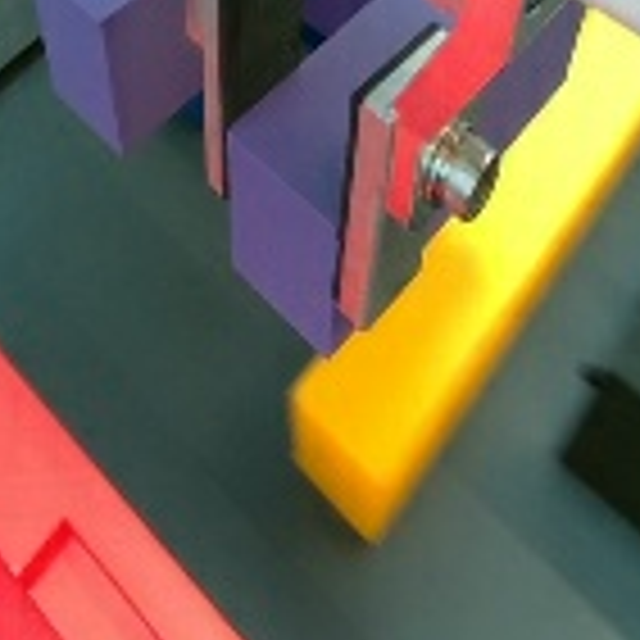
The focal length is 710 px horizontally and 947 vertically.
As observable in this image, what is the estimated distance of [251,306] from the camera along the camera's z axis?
28.4cm

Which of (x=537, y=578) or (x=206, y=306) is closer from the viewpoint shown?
(x=537, y=578)

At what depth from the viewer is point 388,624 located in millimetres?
233

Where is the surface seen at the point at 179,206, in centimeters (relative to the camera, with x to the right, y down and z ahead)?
(-6.1, -3.7, 30.5)

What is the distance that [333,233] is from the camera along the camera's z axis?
0.452 ft

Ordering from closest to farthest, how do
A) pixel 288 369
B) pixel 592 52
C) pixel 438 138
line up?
pixel 438 138 < pixel 288 369 < pixel 592 52

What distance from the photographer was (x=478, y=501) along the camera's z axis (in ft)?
0.828

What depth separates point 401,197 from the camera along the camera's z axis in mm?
120

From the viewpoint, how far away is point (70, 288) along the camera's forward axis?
0.935ft

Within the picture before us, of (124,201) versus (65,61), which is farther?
(124,201)

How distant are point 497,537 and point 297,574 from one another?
69mm

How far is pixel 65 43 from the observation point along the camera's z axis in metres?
0.179

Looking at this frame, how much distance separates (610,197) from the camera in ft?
1.034

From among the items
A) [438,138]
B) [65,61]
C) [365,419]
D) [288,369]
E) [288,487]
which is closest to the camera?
[438,138]

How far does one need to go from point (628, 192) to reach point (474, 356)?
12.5cm

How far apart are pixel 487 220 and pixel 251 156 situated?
135 millimetres

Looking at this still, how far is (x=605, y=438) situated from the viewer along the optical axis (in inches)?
9.33

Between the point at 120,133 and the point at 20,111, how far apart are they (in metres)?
0.174

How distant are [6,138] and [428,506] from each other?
0.738ft

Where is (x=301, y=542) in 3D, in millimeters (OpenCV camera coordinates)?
(-6, 58, 243)

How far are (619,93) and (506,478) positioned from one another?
0.406 ft

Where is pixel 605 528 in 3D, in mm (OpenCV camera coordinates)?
(98, 54, 250)

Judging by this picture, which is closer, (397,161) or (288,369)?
(397,161)
